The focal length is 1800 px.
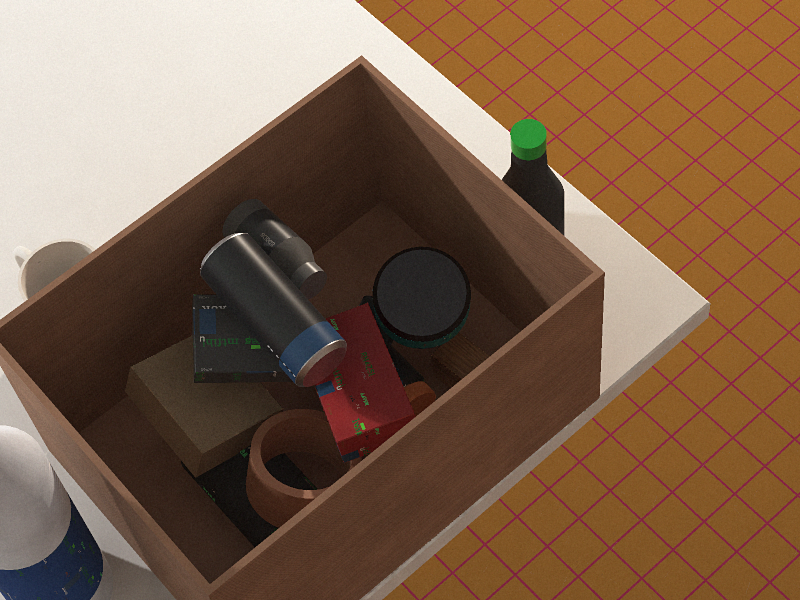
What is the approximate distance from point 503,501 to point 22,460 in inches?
41.58

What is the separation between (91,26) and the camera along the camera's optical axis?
1873mm

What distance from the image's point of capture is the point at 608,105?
8.519 ft

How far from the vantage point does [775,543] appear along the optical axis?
88.34 inches

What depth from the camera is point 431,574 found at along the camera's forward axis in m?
2.26

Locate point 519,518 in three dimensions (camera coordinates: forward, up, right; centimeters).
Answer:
(228.7, -27.8, 15.2)

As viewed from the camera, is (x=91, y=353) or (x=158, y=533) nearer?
(x=158, y=533)

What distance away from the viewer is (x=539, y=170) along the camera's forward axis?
1.51m

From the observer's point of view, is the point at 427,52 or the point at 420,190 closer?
the point at 420,190

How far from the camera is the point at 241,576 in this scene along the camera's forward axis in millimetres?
1330

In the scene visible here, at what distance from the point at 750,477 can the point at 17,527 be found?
1.20 meters

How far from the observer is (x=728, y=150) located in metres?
2.54

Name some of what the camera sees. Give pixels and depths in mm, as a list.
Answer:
- box [197, 408]: 1502 mm
- bottle [278, 244]: 1497 mm

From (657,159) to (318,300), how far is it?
0.99 m

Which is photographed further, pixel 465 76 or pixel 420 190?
pixel 465 76

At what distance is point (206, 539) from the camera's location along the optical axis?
1.57 m

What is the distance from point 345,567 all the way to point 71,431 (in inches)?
9.86

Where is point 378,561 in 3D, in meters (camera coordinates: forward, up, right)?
(1.505, -0.219, -0.018)
